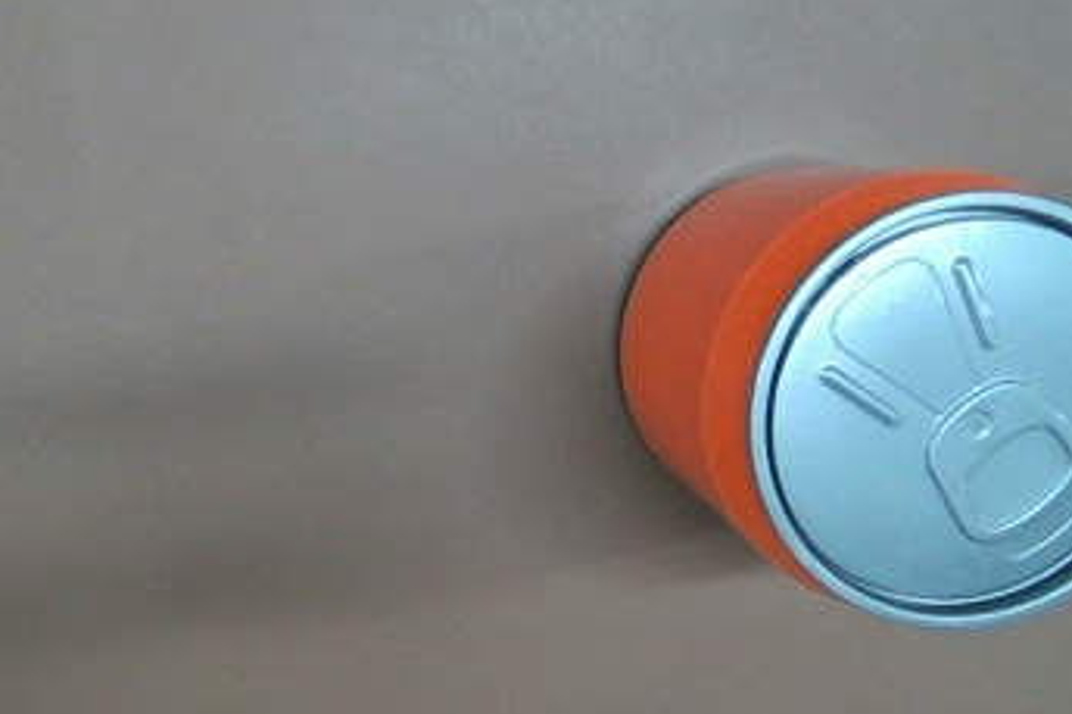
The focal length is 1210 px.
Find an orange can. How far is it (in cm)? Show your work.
Position in the image: (917, 375)
Endpoints: (808, 581), (1001, 176)
Size in pixels = √((1001 - 808)² + (581 - 176)²) = 449 px
True size ≈ 16.3 cm
Distance = focal length × true size / size in pixels = 1210 × 16.3 / 449 = 43.9 cm
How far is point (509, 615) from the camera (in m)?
0.673
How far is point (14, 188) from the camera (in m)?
0.620
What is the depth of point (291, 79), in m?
0.609
